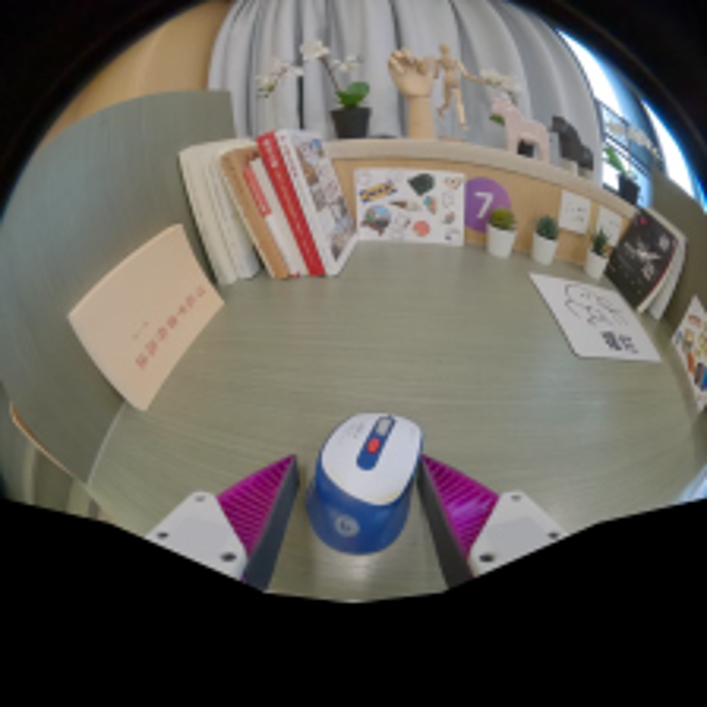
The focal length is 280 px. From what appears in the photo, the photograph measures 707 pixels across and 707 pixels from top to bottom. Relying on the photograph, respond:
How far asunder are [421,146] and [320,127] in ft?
1.340

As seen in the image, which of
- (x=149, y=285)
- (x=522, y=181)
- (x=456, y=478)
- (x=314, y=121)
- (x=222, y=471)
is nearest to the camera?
(x=456, y=478)

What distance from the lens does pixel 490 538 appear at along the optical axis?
0.224ft

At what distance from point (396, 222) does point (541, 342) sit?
0.347 m

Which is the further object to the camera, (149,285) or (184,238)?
(184,238)

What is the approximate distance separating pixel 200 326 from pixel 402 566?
0.372 m

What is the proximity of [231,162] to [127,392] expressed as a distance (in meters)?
0.335

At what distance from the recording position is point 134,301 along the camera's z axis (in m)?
0.244

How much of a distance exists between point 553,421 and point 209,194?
1.742 ft

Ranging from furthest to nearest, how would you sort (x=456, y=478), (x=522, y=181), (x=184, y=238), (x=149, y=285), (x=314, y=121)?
1. (x=314, y=121)
2. (x=522, y=181)
3. (x=184, y=238)
4. (x=149, y=285)
5. (x=456, y=478)

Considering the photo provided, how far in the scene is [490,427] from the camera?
0.211 m

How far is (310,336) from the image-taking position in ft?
1.044

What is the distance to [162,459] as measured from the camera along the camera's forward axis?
205 millimetres

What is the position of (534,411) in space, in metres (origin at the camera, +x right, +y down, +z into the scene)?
(0.169, 0.055, 0.214)

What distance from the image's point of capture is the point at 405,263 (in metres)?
0.436

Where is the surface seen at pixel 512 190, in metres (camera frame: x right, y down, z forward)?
(0.308, -0.314, 0.399)

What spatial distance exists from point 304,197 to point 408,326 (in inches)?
8.88

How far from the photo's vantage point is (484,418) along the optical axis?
21.9 cm

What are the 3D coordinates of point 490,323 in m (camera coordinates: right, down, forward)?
(0.168, -0.036, 0.310)

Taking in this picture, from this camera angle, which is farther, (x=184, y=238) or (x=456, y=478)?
(x=184, y=238)

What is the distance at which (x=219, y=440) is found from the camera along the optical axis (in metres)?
0.223

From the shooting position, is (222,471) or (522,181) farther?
(522,181)

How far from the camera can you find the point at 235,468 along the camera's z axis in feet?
0.662
